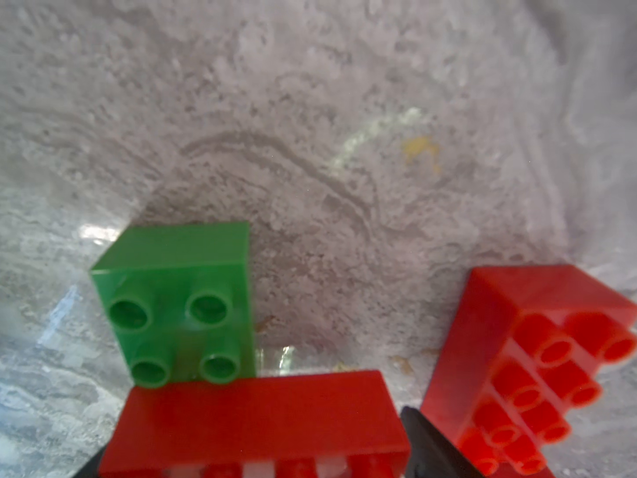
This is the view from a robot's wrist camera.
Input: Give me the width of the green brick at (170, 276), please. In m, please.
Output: Roughly 0.029 m.
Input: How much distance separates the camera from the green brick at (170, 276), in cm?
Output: Roughly 6.1 cm.
